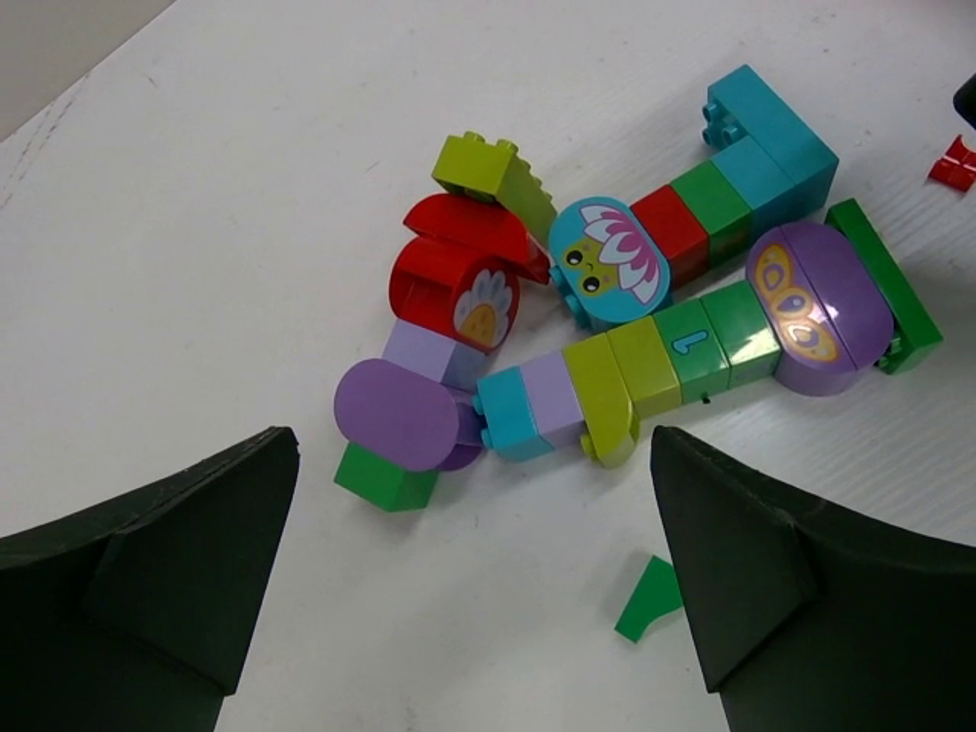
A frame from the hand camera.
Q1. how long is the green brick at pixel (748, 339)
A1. approximately 1.6 inches

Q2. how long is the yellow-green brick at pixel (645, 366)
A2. approximately 1.5 inches

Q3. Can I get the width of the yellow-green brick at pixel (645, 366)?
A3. approximately 0.7 inches

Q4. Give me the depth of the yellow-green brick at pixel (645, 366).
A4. approximately 9.1 inches

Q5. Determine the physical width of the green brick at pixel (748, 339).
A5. approximately 0.8 inches

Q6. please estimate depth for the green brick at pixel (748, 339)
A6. approximately 8.7 inches

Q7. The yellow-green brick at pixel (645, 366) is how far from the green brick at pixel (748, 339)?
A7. approximately 1.5 inches

